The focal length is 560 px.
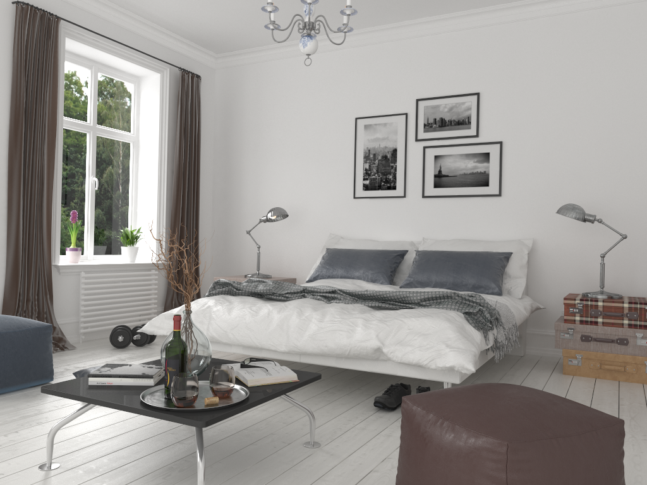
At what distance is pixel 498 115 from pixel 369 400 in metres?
2.97

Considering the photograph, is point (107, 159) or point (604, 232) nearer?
point (604, 232)

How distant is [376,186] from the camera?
5495 mm

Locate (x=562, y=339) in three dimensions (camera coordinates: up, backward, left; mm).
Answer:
(-699, -4039, -1719)

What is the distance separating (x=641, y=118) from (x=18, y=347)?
4.72 m

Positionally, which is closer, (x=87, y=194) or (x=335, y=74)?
(x=87, y=194)

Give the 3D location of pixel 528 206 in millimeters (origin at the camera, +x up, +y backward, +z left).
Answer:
(308, -4837, -1770)

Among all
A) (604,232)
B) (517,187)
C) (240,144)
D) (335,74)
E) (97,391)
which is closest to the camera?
(97,391)

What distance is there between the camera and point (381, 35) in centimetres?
548

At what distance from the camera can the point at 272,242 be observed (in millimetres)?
6061

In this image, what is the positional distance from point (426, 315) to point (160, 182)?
3663 mm

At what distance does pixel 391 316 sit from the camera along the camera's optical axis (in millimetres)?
3101

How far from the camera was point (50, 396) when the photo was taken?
315cm

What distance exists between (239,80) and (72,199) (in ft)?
7.42

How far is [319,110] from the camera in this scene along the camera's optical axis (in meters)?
5.82

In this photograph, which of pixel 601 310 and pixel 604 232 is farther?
pixel 604 232

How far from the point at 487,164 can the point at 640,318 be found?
1.83 metres

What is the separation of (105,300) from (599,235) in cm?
427

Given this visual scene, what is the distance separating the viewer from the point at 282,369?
7.91 ft

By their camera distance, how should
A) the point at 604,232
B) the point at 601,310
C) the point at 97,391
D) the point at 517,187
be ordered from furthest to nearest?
the point at 517,187 > the point at 604,232 > the point at 601,310 > the point at 97,391

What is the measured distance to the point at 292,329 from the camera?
3206 mm

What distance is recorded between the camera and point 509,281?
452cm

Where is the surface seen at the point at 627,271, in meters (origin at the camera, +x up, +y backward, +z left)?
(-0.23, -4.48, -2.43)
